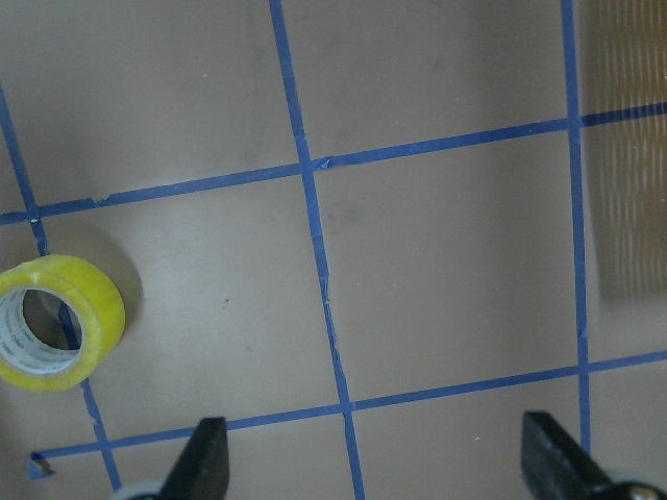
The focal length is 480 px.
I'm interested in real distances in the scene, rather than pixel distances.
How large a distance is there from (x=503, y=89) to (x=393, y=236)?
15.8cm

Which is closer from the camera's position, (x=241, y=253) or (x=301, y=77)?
(x=301, y=77)

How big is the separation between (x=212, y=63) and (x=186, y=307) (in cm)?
21.9

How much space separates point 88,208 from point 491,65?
0.372 metres

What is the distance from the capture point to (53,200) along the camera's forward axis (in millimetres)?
427

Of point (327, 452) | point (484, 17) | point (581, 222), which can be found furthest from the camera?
point (327, 452)

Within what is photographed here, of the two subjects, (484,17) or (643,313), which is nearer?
(484,17)

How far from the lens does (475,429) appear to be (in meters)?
0.493

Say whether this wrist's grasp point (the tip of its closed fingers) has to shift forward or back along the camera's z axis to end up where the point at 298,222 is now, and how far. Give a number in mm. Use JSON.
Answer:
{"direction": "forward", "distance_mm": 277}

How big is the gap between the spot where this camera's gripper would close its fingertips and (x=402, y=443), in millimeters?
366

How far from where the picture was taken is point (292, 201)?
43.2cm

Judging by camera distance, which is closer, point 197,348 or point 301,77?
point 301,77

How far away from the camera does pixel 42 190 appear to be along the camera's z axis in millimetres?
424

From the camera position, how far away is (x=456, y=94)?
0.415m

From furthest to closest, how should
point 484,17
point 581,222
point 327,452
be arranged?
point 327,452
point 581,222
point 484,17

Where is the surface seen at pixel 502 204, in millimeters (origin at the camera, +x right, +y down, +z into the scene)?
(151, -41, 439)

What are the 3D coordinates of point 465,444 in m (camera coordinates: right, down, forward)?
(0.133, 0.199, 0.496)

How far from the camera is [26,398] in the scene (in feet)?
1.550

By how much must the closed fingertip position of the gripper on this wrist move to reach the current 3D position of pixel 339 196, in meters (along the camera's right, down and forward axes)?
(-0.009, -0.106, 0.272)

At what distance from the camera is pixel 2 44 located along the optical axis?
394 millimetres

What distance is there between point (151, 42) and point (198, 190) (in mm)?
126

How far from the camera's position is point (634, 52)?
0.411 meters

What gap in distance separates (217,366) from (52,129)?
10.06 inches

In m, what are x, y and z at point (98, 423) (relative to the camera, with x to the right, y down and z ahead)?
(-0.235, 0.172, 0.479)

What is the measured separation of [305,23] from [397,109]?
10.3 centimetres

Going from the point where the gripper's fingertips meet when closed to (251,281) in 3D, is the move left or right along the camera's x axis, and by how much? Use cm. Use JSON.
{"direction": "left", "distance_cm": 8.9}

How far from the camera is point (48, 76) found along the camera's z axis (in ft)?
1.316
